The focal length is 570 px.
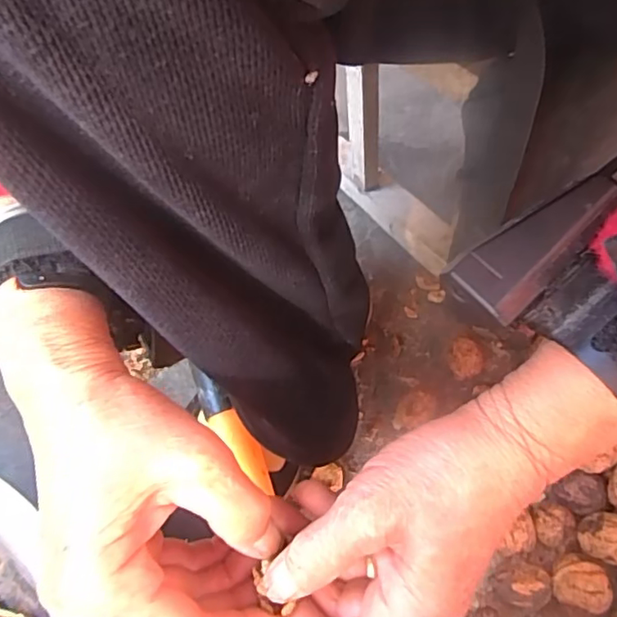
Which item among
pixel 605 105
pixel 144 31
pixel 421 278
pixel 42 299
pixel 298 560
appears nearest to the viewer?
pixel 144 31

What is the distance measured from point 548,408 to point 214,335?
0.410ft

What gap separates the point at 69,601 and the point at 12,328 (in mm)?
101

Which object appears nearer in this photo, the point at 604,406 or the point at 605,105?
the point at 604,406

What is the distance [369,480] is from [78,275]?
0.456 feet

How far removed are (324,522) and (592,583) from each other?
0.207m

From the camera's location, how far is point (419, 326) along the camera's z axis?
17.83 inches

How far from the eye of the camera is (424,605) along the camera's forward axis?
0.176m

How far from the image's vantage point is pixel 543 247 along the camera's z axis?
0.663ft

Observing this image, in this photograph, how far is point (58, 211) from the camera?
0.166 metres

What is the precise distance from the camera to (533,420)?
181mm

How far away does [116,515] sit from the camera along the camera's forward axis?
18.2 cm

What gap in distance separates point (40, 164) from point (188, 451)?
0.316 feet

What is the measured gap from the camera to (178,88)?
15.1 cm

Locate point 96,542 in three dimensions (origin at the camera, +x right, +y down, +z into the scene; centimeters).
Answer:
(-6.6, 7.4, 17.9)

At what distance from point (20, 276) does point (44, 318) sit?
0.066 ft

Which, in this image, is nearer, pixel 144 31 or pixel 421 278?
pixel 144 31

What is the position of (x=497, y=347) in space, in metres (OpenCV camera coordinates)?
(0.149, 0.031, 0.434)

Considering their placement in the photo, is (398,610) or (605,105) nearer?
(398,610)

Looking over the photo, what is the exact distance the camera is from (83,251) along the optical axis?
179 mm

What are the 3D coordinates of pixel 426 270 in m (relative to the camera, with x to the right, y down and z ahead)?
(0.101, -0.032, 0.473)

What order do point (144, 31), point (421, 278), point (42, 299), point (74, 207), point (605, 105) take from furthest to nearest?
point (421, 278)
point (605, 105)
point (42, 299)
point (74, 207)
point (144, 31)

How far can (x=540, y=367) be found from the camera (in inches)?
7.43
